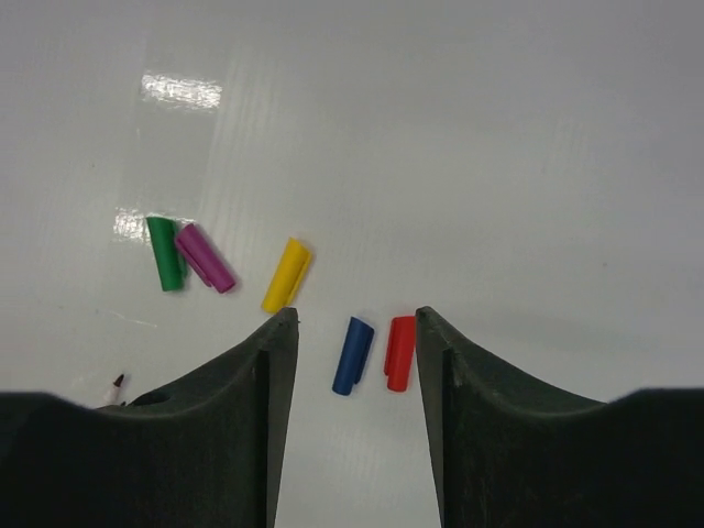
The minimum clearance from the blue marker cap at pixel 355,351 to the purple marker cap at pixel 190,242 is 6.6 cm.
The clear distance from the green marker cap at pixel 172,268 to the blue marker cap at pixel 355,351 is 9.4 cm.
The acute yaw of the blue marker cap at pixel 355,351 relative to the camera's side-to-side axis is 75°.
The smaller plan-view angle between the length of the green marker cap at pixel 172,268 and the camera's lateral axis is 77°.
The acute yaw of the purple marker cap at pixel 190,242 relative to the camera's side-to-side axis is 53°.
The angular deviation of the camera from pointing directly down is 4°.
